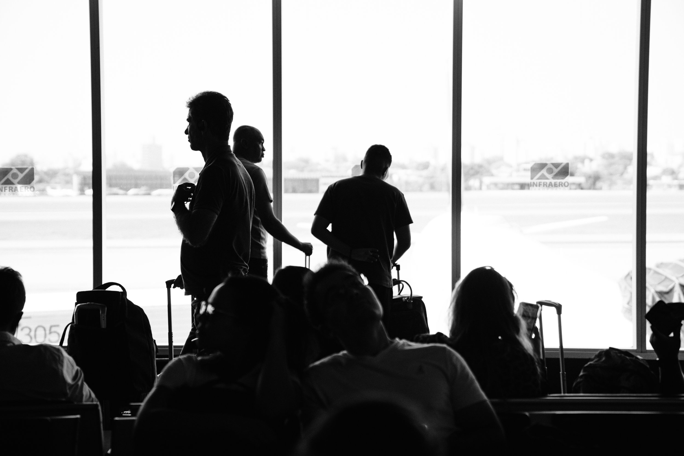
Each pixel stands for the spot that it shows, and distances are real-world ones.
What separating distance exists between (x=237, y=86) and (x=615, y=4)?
2.84 meters

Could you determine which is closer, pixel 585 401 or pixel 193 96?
pixel 585 401

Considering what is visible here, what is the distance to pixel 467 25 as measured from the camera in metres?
4.70

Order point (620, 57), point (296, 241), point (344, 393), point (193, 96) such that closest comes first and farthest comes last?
1. point (344, 393)
2. point (193, 96)
3. point (296, 241)
4. point (620, 57)

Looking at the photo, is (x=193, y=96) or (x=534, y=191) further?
(x=534, y=191)

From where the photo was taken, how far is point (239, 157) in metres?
3.79

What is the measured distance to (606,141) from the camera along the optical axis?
4.72 meters

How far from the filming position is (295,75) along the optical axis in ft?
15.6

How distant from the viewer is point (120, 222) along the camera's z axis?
4.86m

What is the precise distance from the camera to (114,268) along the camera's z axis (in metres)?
4.86

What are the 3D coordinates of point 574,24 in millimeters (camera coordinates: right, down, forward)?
(1700, -1487, 4637)

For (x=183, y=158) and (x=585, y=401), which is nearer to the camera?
(x=585, y=401)

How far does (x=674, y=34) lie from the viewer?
4605 mm

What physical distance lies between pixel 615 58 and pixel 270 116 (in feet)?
8.43

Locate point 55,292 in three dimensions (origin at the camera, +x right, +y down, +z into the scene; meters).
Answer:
(-2.20, 0.49, 4.88)

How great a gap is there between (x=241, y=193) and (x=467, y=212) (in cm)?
251

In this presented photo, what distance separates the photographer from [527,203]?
4777 millimetres

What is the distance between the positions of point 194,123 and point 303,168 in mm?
2221

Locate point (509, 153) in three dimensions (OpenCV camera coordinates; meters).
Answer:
(1.26, -0.56, 4.77)

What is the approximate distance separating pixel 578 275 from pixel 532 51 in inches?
67.1

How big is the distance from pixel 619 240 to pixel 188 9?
3.66 m

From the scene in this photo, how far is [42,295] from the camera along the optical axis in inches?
192

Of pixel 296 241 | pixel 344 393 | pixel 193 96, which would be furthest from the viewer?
pixel 296 241
